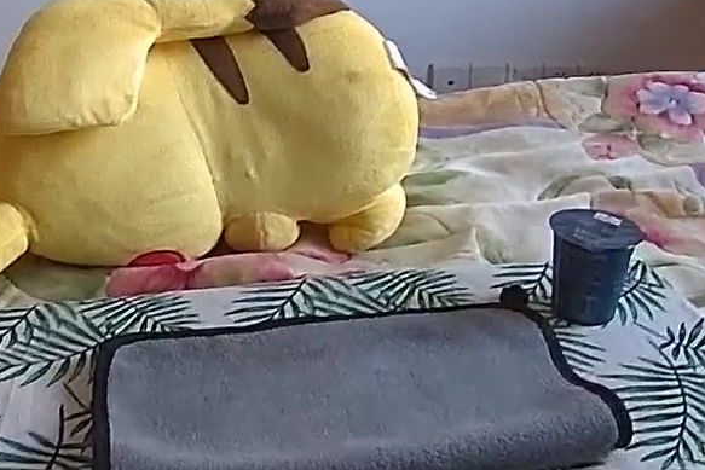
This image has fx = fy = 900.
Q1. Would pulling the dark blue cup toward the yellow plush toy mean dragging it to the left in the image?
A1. yes

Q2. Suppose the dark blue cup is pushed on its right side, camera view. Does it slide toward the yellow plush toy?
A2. yes

